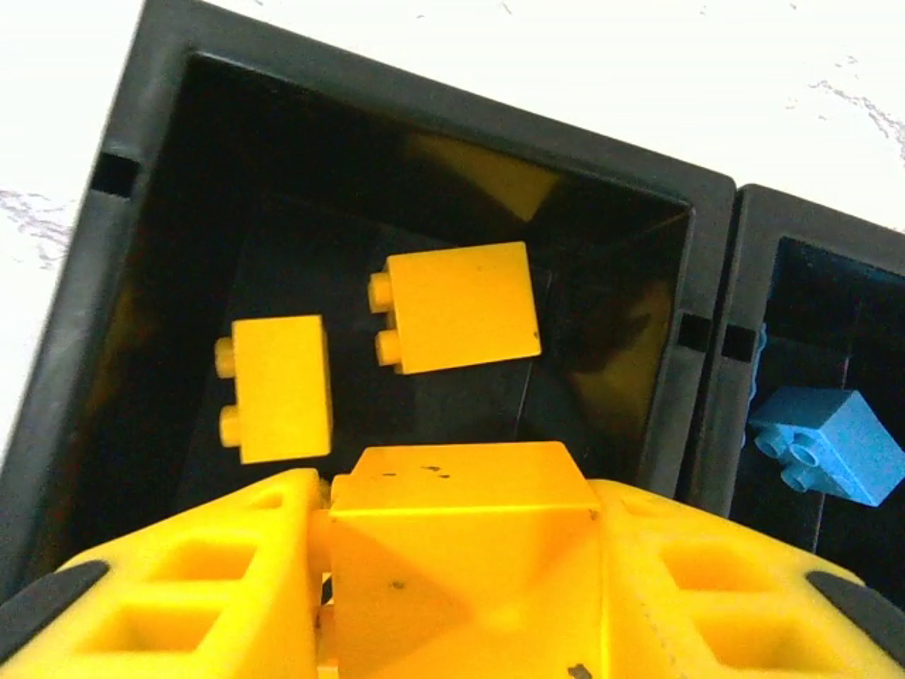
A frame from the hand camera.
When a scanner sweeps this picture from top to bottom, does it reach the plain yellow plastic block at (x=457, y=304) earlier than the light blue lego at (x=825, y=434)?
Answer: Yes.
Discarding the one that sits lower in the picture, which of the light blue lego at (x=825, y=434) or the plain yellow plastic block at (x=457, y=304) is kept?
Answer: The plain yellow plastic block.
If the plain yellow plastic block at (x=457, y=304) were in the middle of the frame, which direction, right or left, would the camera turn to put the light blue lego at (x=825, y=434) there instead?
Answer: Right.
